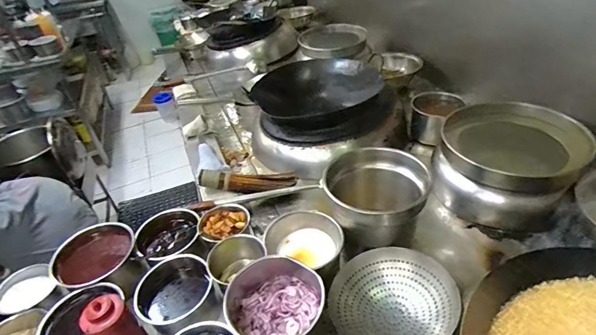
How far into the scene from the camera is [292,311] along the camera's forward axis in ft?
2.214

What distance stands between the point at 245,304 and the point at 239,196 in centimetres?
36.1

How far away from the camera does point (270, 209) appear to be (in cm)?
105.6

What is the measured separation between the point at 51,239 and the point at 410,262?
1192 mm

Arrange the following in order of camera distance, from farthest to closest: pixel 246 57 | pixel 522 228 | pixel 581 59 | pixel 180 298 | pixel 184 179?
1. pixel 184 179
2. pixel 246 57
3. pixel 581 59
4. pixel 522 228
5. pixel 180 298

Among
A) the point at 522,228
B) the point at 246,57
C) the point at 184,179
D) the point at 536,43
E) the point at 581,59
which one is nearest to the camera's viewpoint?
the point at 522,228

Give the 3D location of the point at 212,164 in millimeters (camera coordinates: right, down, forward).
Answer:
(-277, -8, 1145)

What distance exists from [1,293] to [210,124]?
778 mm

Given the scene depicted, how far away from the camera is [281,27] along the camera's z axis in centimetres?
188.2

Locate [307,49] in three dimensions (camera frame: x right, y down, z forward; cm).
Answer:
(4.8, -57.4, 172.2)

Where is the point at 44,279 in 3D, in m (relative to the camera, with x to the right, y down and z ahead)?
(-0.604, 0.267, 0.849)

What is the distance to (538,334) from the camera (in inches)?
20.82

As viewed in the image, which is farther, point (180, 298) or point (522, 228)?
point (522, 228)

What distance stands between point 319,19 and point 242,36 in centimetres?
52.4

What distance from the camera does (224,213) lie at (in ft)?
2.858

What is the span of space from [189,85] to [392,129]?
104.7cm

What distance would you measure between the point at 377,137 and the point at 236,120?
2.230 feet

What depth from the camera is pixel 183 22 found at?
251.4 centimetres

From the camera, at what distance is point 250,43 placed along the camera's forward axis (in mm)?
1913

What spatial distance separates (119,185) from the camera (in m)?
2.656

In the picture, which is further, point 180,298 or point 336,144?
point 336,144

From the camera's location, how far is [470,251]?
35.51 inches

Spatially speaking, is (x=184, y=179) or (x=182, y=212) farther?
(x=184, y=179)
